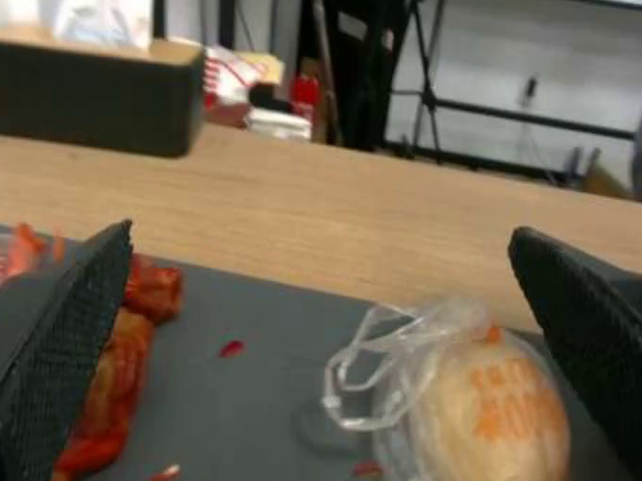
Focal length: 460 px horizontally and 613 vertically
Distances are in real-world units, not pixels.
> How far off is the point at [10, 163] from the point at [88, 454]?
roughly 31.8cm
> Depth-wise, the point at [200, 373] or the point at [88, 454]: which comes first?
the point at [88, 454]
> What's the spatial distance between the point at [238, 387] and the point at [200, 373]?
roughly 2.5cm
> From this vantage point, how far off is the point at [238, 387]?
roughly 27.2cm
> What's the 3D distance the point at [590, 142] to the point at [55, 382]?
roughly 310.5cm
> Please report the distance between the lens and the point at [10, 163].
roughly 42.1cm
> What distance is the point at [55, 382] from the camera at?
roughly 8.0cm
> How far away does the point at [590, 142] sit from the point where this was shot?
roughly 272.1cm
